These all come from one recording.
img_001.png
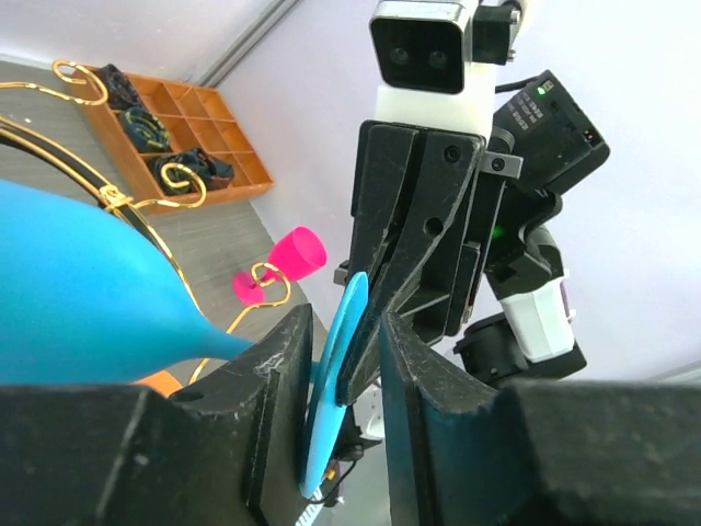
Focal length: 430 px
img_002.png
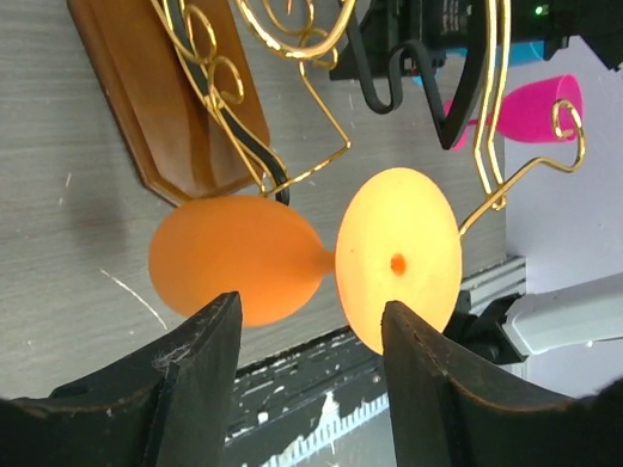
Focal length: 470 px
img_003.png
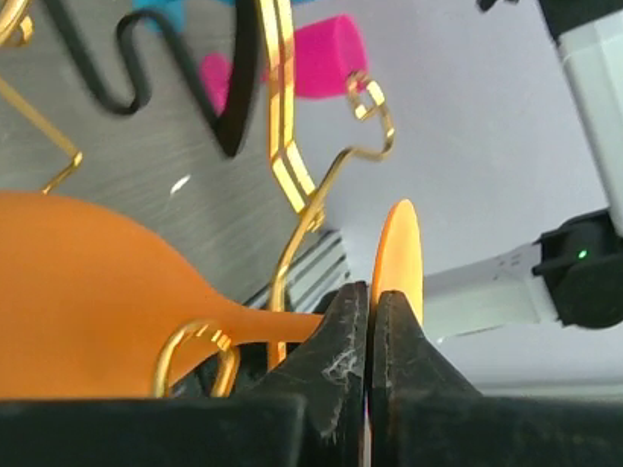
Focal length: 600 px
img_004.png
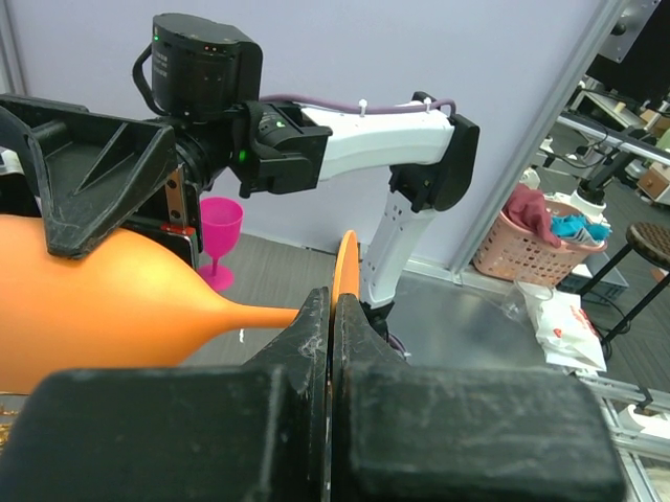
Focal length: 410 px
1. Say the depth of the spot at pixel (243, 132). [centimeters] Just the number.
31.8
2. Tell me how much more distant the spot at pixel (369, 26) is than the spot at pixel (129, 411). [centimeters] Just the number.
67.7
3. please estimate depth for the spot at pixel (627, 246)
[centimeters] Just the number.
196.2
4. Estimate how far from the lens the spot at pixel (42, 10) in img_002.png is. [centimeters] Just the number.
34.1
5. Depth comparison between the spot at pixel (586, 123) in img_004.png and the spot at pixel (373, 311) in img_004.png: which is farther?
spot at pixel (586, 123) in img_004.png
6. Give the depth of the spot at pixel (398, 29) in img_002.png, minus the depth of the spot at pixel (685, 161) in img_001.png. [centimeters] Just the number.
-27.2
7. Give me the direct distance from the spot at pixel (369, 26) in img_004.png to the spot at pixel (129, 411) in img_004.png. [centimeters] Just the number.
79.4
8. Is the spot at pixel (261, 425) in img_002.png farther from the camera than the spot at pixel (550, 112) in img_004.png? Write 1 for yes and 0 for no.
0
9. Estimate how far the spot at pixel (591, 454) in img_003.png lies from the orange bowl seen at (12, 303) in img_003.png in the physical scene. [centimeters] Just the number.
15.5
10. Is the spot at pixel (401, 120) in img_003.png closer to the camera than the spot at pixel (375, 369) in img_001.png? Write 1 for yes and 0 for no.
0
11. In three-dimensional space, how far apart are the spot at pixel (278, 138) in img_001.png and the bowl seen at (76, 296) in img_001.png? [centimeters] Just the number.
88.7
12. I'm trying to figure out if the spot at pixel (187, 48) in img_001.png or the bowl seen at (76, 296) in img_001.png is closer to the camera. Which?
bowl seen at (76, 296) in img_001.png
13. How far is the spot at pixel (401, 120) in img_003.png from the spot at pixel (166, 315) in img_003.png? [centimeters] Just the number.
72.7
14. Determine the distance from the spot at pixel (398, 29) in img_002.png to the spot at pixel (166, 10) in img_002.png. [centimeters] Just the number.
20.0
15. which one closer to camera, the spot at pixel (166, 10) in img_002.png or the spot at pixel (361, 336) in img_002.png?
spot at pixel (361, 336) in img_002.png
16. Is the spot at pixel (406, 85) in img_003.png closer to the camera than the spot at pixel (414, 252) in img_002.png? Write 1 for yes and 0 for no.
0
